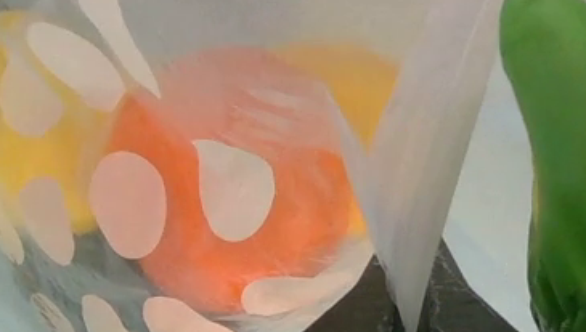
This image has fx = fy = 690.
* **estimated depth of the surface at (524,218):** 39.2cm
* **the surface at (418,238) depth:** 11.8cm
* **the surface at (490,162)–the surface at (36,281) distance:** 23.4cm
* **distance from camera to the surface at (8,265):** 30.4cm
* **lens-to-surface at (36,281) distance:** 29.8cm
